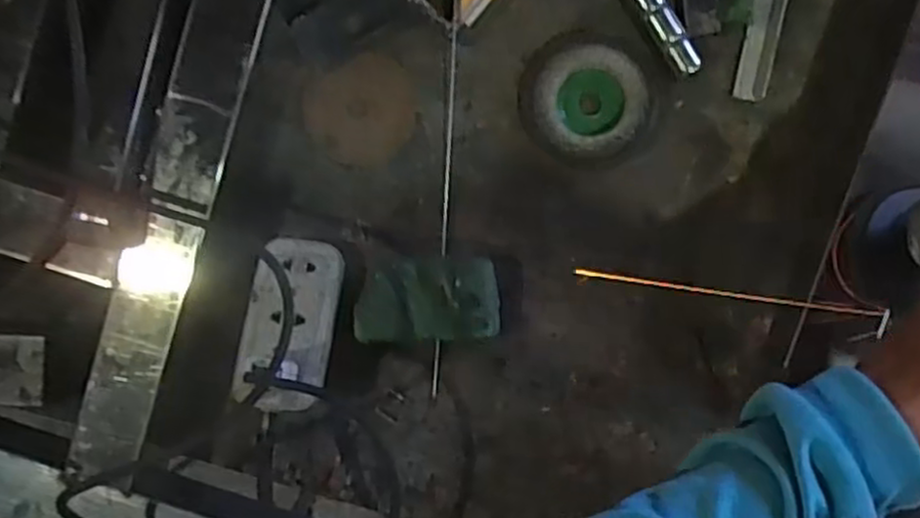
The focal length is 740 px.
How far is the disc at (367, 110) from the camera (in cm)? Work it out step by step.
Edges: (301, 108), (417, 108)
Actual span ≈ 8.5 cm
Span in pixels = 417 - 301 = 116 px
Distance from the camera = focal length * actual span / span in pixels = 740 * 8.5 / 116 = 54.2 cm
